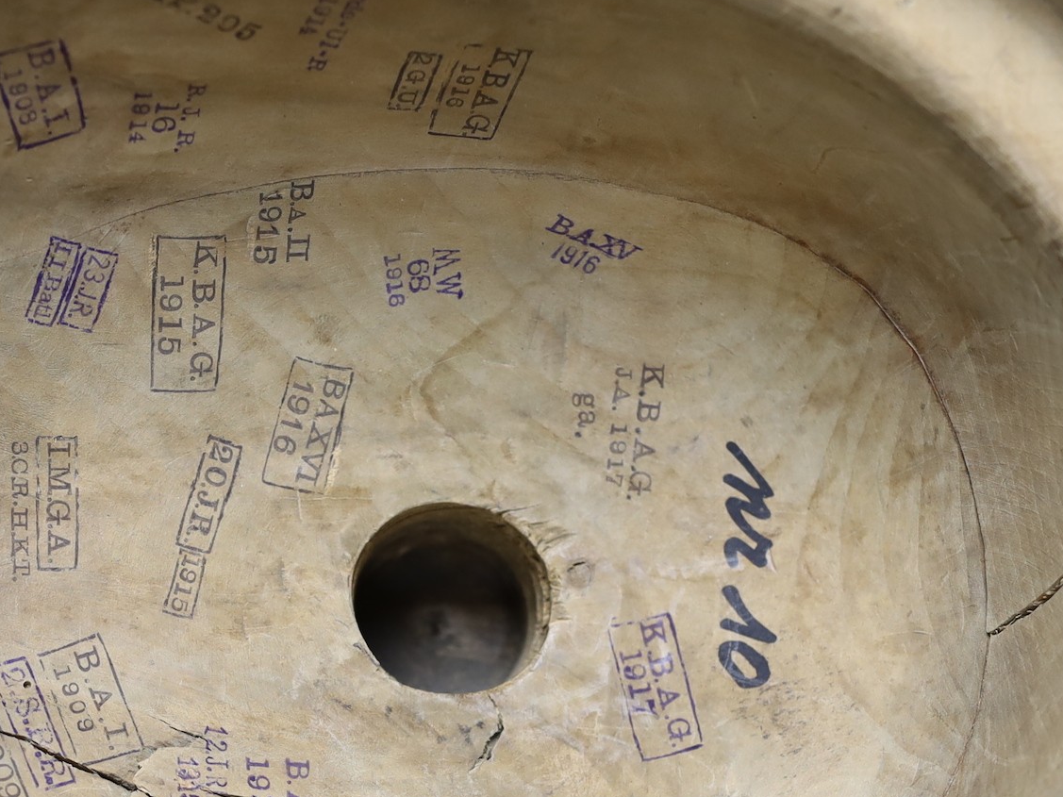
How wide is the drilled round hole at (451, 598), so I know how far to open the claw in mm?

~30 millimeters

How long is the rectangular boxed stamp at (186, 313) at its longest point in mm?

~23 millimeters

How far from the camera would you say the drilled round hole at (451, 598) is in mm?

~393 millimeters

